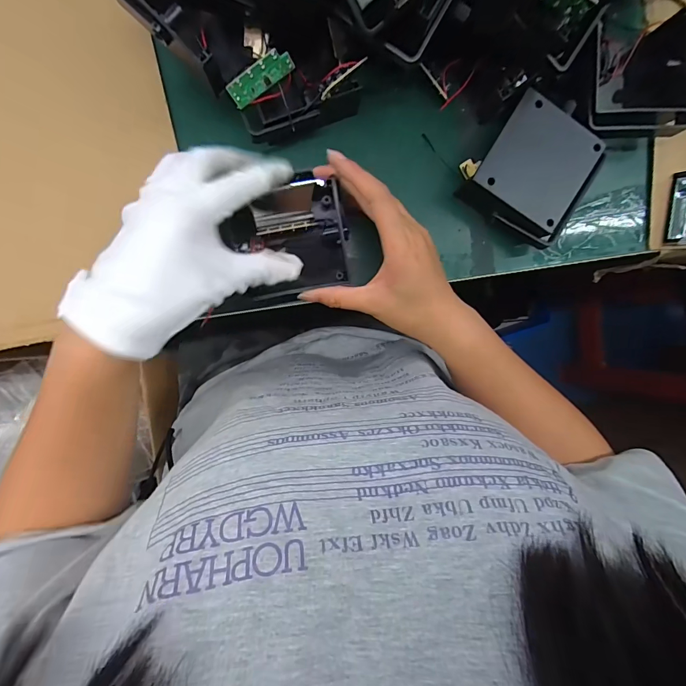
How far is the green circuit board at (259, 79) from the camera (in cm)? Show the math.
Edges: (232, 99), (289, 54)
Actual span ≈ 5.1 cm
Apparent span = sqrt((289 - 232)^2 + (99 - 54)^2) = 73 px
Focal length ≈ 380 px
Distance from the camera = focal length * actual span / apparent span = 380 * 5.1 / 73 = 26.5 cm
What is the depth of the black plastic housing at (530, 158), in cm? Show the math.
Edges: (571, 117), (499, 221)
Actual span ≈ 10.7 cm
Apparent span = sqrt((571 - 499)^2 + (221 - 117)^2) = 126 px
Distance from the camera = focal length * actual span / apparent span = 380 * 10.7 / 126 = 32.3 cm
